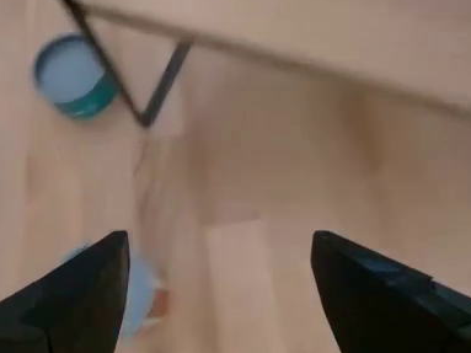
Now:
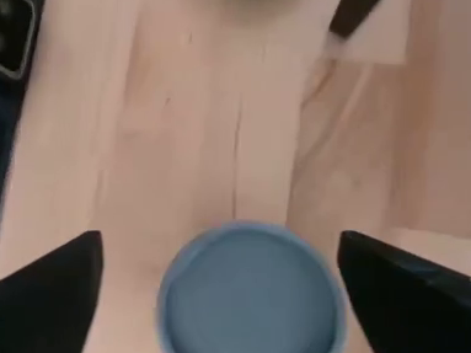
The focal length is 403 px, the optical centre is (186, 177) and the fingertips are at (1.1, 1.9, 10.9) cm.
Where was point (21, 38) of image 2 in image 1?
out of view
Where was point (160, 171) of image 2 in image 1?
[57, 232]
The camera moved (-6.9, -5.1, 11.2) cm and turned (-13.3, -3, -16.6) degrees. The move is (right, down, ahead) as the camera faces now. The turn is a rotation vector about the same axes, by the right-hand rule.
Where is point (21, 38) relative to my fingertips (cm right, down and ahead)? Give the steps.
Same point in image 1: out of view, so can't triangulate
Depth by eye ≈ 20.4 cm
Right of the camera ≈ -8.5 cm
Down from the camera ≈ -7.1 cm
Offset = (right, down, depth) - fingertips = (-8.5, -7.1, 20.4) - (1.1, 1.9, 10.9) = (-9.6, -9.0, 9.5) cm
If I closed now, would that point be between the fingertips? no
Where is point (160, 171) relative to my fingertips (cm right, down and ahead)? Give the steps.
Same point in image 1: (57, 232)
Lens distortion: small
With the camera's turn undone = (57, 232) rotated by (13.3, 3, 16.6) degrees = (82, 103)
Shift in x = 82 - 160 = -78 px
Pixels from centre = 82 - 186 = -104 px
Depth = (focal length * move right - pixels from centre * move ahead) / shift = (403 * (-6.9) - (-104) * 11.2) / (-78) = (-2780.7 - (-1164.8)) / (-78) = -1615.9 / (-78) = 20.7 cm
Right of the camera = (x - centre x) * depth / focal length = (160 - 186) * 20.7 / 403 = -1.3 cm
Down from the camera = (y - centre y) * depth / focal length = (171 - 177) * 20.7 / 403 = -0.3 cm
Offset = (right, down, depth) - fingertips = (-1.3, -0.3, 20.7) - (1.1, 1.9, 10.9) = (-2.4, -2.2, 9.8) cm
If I closed now, would that point be between the fingertips? no
